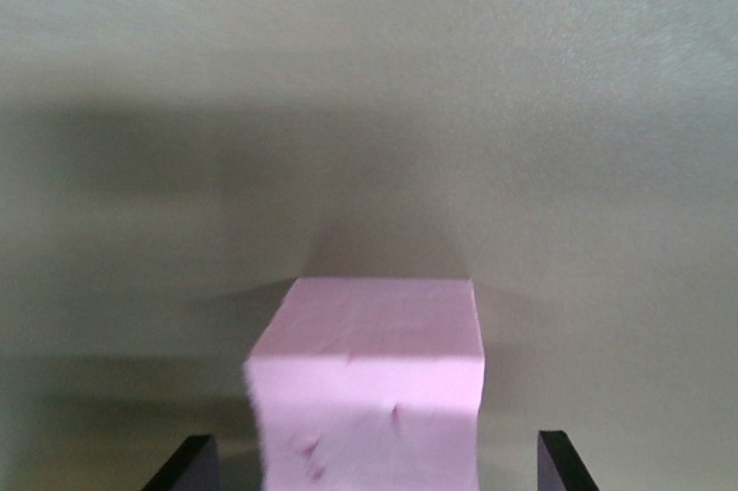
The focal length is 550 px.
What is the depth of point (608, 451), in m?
0.214
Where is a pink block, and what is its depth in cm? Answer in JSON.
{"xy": [365, 365], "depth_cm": 13.4}
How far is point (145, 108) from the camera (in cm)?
18.0
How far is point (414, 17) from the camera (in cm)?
16.9
